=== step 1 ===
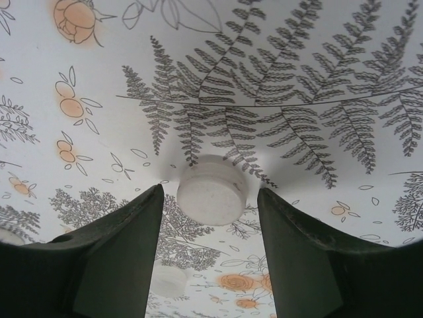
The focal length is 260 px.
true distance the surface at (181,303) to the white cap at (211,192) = 18 cm
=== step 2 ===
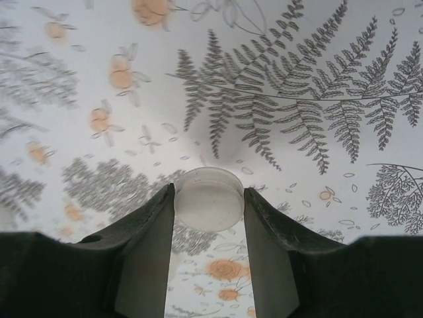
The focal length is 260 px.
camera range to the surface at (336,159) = 17 cm
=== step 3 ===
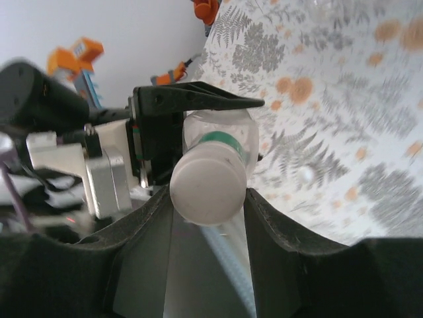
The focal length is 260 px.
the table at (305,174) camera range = 43 cm
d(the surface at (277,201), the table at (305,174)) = 8 cm
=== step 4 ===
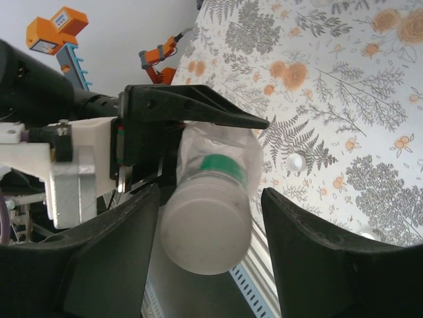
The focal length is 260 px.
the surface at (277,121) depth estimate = 47 cm
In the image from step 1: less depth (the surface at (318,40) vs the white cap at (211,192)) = the surface at (318,40)
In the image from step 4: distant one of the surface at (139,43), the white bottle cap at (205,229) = the surface at (139,43)
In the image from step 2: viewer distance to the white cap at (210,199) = 14 cm
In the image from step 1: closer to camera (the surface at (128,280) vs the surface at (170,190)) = the surface at (128,280)
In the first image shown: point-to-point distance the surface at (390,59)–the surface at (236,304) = 24 cm
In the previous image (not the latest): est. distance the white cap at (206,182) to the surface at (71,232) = 152 cm
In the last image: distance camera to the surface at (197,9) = 73 cm
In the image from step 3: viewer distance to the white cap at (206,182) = 13 cm
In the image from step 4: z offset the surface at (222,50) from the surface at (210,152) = 43 cm
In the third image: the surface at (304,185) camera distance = 43 cm
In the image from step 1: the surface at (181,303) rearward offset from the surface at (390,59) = 17 cm
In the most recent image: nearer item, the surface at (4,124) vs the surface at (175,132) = the surface at (4,124)
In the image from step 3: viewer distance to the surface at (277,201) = 47 cm
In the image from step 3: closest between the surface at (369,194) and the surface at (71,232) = the surface at (369,194)
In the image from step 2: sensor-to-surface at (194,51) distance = 14 cm
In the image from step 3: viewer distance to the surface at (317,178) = 41 cm
